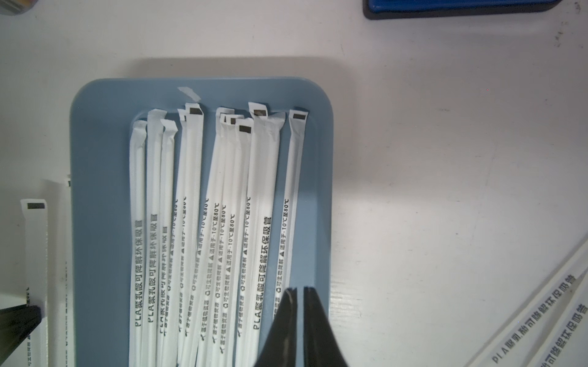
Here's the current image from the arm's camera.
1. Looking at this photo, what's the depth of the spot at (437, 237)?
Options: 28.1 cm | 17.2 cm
17.2 cm
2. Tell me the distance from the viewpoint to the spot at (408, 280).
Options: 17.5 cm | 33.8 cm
17.5 cm
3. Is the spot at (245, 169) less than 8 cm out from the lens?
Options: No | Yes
No
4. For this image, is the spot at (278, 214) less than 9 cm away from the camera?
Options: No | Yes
No
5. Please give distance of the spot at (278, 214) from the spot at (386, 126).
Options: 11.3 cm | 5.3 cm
11.3 cm
